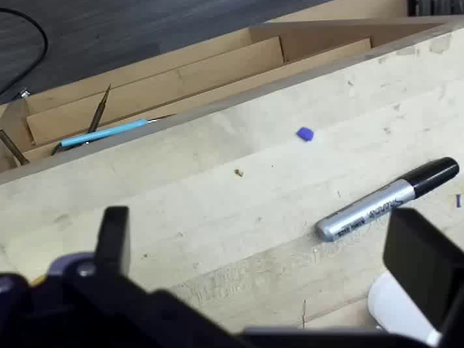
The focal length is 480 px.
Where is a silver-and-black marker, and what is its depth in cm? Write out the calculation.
Location: (429, 176)
Edge pixels: (319, 236), (455, 161)
Apparent size = √((455 − 319)² + (236 − 161)²) = 155 px
Physical size ≈ 14.1 cm
Depth = focal length × physical size ÷ apparent size = 480 × 14.1 ÷ 155 = 43.7 cm
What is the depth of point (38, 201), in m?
0.371
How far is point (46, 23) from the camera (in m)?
1.165
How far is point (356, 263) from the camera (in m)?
0.459
